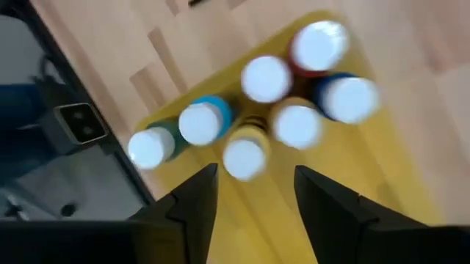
**Question:** Looking at this frame, how far are the fingertips from the yellow tray at (x=382, y=182)? Use inches. Number only.
**Answer:** 7.8

